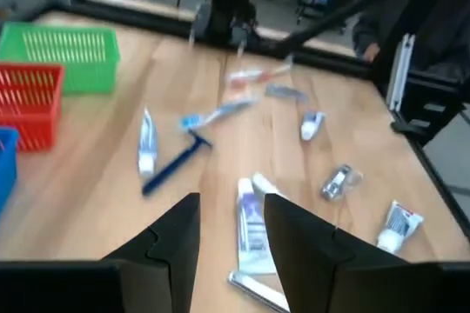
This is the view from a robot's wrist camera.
* **lateral correction for the white tube @ (404, 221):** right
* **forward gap from the gripper tips along the gripper's pointing direction to the white tube @ (404, 221):** 189mm
* **hand-cam up/down offset from the gripper's centerline to the white tube @ (404, 221):** 126mm down
